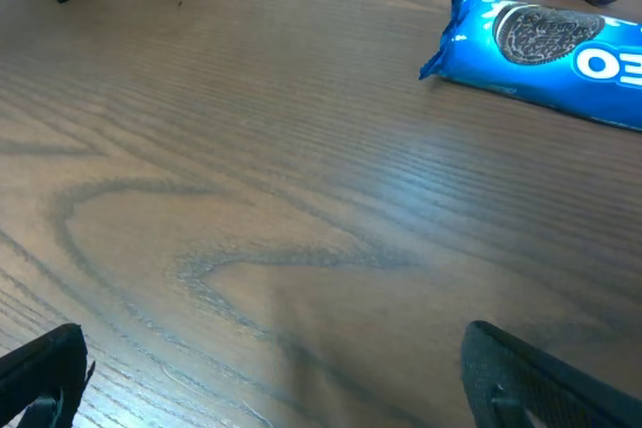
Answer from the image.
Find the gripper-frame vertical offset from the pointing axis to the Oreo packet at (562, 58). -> Up by 6.2cm.
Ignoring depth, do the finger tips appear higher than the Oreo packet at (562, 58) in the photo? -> No.
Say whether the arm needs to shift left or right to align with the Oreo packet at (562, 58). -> Right.
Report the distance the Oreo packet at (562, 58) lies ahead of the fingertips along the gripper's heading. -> 12.8cm.
